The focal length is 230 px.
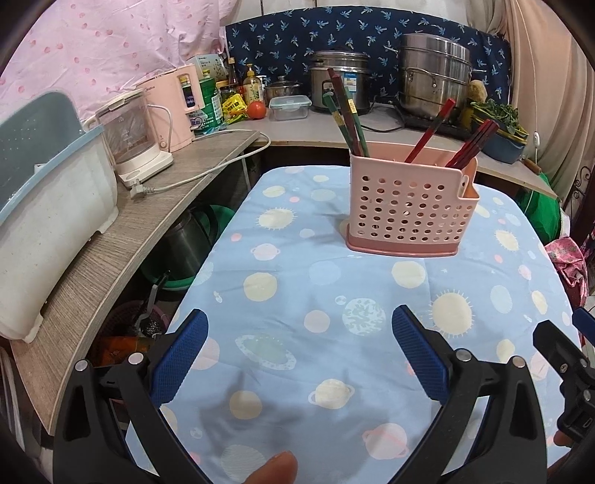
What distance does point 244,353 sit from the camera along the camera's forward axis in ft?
0.76

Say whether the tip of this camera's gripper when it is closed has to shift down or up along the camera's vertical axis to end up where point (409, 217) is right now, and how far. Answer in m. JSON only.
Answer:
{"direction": "up", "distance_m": 0.066}

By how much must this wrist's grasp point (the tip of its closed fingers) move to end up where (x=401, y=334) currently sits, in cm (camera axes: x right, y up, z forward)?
(5.1, -1.1, -3.3)

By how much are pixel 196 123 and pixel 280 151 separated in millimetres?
326

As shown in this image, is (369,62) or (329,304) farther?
(369,62)

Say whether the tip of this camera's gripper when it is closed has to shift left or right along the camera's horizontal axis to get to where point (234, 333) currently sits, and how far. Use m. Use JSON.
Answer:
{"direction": "left", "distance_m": 0.076}

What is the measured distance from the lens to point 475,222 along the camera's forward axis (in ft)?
1.14

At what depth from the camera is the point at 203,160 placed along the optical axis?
46.5cm

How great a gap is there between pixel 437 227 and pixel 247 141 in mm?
481

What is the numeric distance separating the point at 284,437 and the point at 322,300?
16.9 centimetres

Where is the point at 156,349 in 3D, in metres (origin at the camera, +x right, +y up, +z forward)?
(-0.055, -0.042, 0.070)

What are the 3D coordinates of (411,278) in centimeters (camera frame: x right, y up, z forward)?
(15.4, -5.0, 28.1)

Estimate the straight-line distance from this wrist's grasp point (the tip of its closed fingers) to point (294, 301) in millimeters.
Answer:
153

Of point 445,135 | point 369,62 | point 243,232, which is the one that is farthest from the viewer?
point 369,62

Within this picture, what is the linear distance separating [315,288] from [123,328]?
0.56 metres

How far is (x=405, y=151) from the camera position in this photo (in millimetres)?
268

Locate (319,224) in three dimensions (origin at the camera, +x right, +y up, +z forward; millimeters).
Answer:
(35, 28, 378)

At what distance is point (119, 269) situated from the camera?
244 millimetres

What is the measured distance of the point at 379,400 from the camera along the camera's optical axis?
0.18m

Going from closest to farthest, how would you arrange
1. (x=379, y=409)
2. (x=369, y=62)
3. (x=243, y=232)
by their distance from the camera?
(x=379, y=409)
(x=243, y=232)
(x=369, y=62)

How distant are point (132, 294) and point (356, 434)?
2.142 feet

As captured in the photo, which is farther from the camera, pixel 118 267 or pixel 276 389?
pixel 118 267

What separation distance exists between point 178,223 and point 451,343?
587mm

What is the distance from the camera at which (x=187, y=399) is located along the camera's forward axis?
0.19 metres

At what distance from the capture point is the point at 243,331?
0.25 metres

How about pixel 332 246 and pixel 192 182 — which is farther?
pixel 192 182

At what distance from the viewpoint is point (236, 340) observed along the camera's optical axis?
243 millimetres
